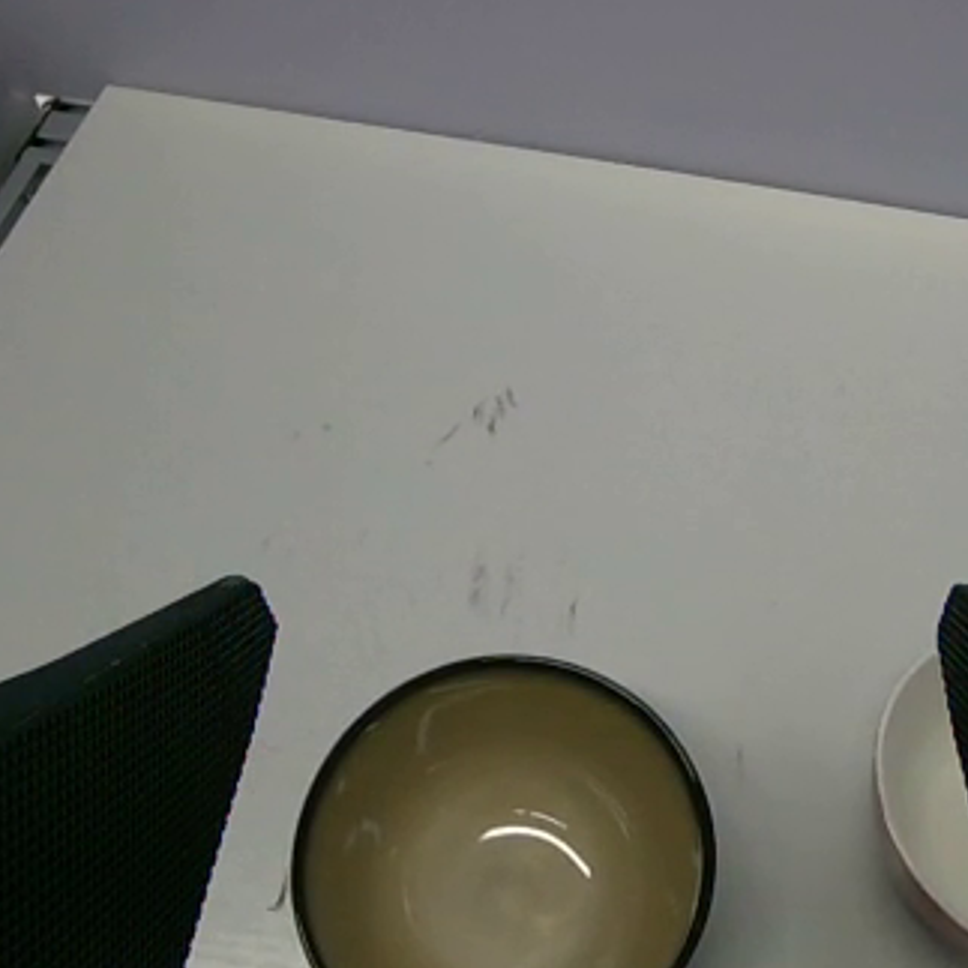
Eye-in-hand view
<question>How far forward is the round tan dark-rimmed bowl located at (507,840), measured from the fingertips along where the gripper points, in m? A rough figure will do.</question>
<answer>I'd say 0.07 m.</answer>
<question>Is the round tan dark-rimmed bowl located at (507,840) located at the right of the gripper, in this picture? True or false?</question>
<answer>False.</answer>
